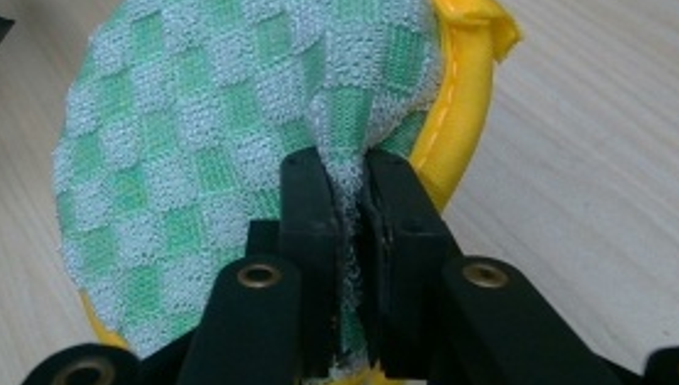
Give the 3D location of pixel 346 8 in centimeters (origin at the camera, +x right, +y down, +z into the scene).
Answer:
(0.1, -3.7, 10.4)

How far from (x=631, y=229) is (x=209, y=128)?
16.2cm

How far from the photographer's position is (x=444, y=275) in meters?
0.073

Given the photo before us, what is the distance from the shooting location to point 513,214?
211 millimetres

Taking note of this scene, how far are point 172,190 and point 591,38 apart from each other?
0.642ft

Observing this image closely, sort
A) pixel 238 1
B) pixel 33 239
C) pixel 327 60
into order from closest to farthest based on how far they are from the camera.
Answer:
pixel 327 60, pixel 238 1, pixel 33 239

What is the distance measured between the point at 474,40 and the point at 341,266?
2.63 inches

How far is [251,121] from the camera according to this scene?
0.117 m

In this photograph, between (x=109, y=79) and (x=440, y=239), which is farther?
(x=109, y=79)

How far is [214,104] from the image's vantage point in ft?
0.402

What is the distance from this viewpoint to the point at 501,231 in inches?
8.23

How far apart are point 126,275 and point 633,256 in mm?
174

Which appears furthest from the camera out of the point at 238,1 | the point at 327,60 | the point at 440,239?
the point at 238,1

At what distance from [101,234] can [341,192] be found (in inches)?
2.76

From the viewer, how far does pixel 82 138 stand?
0.142 metres

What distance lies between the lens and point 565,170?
8.45 inches

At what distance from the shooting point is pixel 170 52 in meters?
0.133

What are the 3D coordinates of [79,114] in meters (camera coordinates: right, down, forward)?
(-0.074, -0.022, 0.145)

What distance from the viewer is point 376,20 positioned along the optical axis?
100 mm

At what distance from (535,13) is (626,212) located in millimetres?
95

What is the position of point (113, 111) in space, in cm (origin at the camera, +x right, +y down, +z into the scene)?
(-6.1, -2.2, 13.9)

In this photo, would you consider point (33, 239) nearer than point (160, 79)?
No
